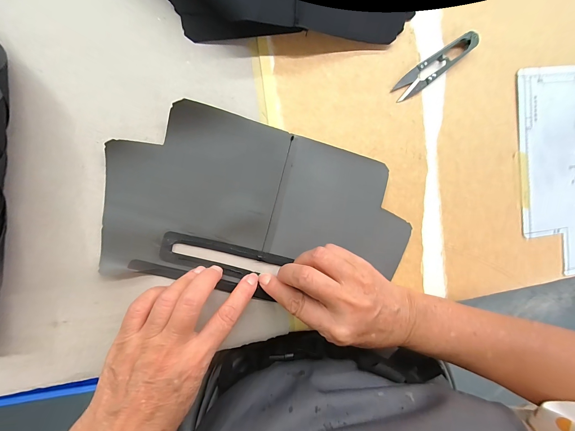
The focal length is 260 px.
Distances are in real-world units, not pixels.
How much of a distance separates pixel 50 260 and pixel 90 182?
7.8 centimetres

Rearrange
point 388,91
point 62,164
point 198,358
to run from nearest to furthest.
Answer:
1. point 198,358
2. point 62,164
3. point 388,91

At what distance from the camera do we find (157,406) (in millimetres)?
192

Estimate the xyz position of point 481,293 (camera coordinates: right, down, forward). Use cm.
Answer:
(22.3, 9.0, 30.4)

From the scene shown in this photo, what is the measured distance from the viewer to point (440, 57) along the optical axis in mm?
277

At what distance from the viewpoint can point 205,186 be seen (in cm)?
25.4

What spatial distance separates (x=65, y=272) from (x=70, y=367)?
0.291 ft

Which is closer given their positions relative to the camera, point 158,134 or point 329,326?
point 329,326

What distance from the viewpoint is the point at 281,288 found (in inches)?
9.60

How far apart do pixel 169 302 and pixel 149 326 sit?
2.3cm

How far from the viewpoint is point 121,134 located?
0.237 meters

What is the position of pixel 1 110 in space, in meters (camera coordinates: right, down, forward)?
(-0.216, -0.079, 0.199)

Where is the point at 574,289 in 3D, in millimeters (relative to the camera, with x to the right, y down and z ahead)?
(1374, 354, 1266)

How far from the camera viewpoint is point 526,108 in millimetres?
296

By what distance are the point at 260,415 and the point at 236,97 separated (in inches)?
11.26

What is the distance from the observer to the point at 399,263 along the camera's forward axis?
28.3cm

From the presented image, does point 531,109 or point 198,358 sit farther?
point 531,109

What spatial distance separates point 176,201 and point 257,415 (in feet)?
0.666

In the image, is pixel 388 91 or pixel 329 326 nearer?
pixel 329 326

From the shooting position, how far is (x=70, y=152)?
231 millimetres

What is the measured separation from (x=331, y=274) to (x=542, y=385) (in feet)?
0.651

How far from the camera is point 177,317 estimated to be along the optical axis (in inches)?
7.89

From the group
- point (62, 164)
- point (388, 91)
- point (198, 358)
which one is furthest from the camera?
point (388, 91)
